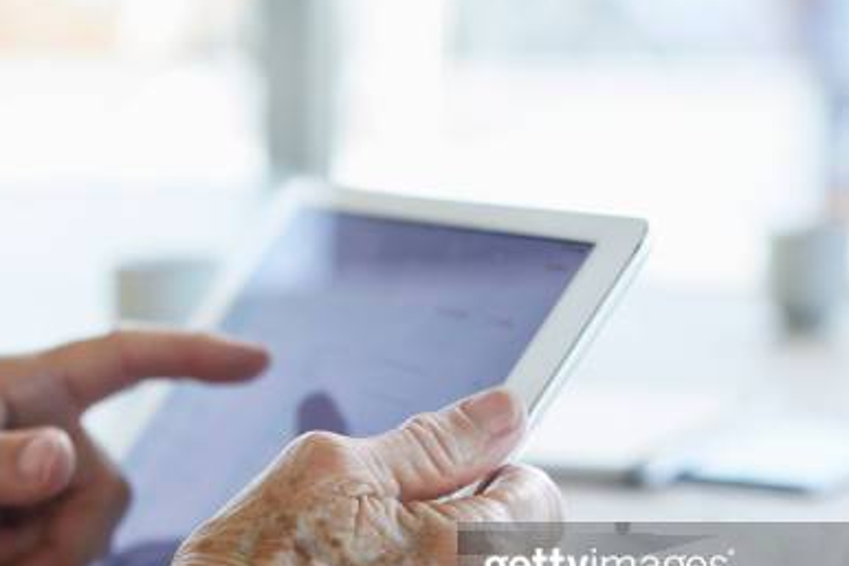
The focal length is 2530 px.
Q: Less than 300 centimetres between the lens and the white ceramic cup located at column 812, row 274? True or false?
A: true
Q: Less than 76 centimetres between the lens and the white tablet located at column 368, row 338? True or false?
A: false
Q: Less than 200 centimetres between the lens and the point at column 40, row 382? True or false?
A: true
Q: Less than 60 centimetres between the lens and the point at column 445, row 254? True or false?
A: false
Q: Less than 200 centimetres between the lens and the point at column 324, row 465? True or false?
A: true
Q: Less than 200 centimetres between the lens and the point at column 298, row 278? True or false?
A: true
